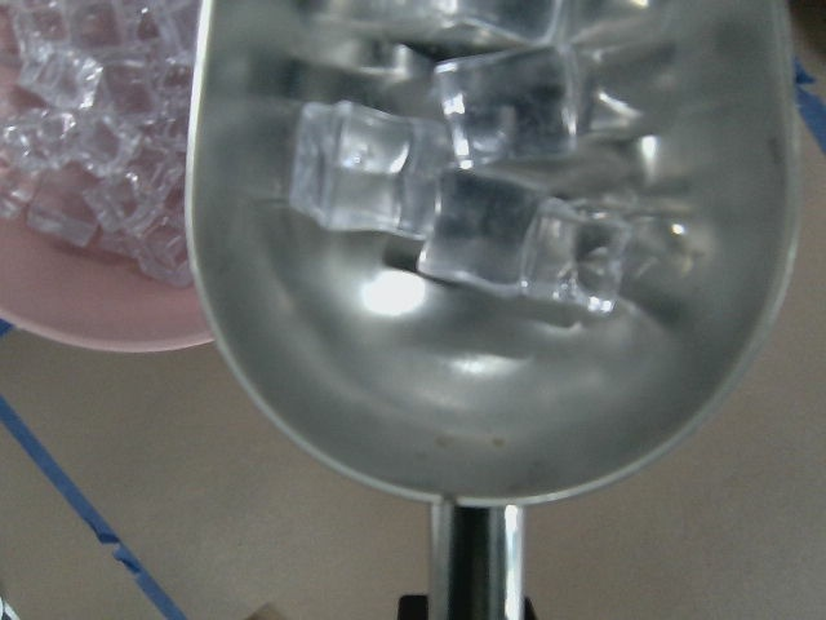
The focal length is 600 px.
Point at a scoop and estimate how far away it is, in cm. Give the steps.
Location: (480, 406)
Edge pixels: (205, 310), (777, 310)
Size in pixels = 777 - 205 = 572 px
Physical size ~ 11.1 cm
Depth = focal length * physical size / size in pixels = 600 * 11.1 / 572 = 11.6 cm
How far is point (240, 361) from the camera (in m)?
0.111
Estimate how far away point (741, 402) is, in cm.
27.8
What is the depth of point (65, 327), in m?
0.206
